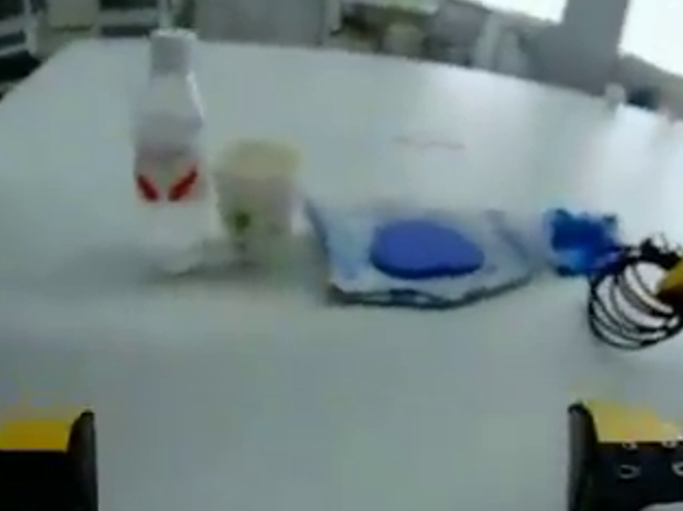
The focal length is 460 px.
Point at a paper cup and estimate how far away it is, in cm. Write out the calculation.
Position in the image: (256, 171)
Edge pixels: (256, 140), (256, 258)
Size in pixels = 258 - 140 = 118 px
True size: about 9.4 cm
Distance from the camera = focal length * true size / size in pixels = 460 * 9.4 / 118 = 36.6 cm
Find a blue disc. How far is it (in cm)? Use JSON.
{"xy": [415, 247], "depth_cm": 40.1}
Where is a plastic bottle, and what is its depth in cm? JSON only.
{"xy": [169, 136], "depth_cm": 28.9}
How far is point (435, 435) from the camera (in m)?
0.25
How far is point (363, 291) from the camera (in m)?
0.35
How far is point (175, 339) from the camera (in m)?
0.29
